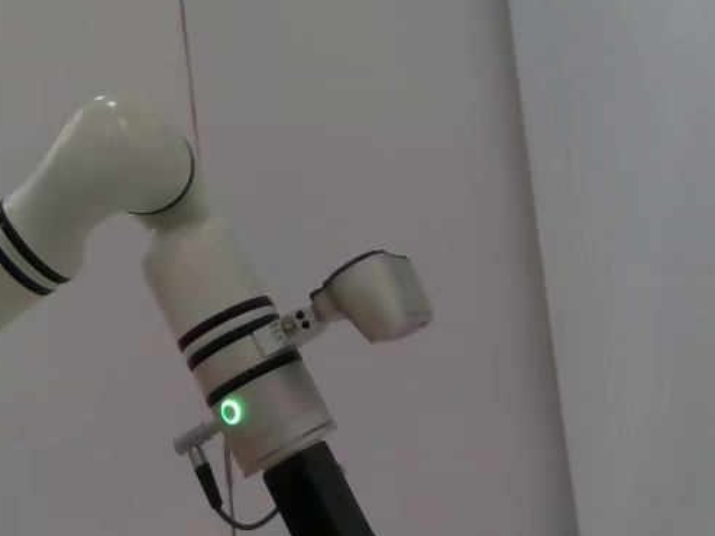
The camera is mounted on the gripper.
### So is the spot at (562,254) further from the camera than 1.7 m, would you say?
no

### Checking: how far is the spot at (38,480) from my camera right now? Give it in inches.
Roughly 32.3 in from the viewpoint.

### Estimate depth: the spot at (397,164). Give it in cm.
94.0 cm, roughly.

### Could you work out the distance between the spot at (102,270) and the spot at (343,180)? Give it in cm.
Just about 25.9 cm.

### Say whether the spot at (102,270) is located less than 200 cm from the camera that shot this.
yes

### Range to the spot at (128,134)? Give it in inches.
It's about 18.0 in away.

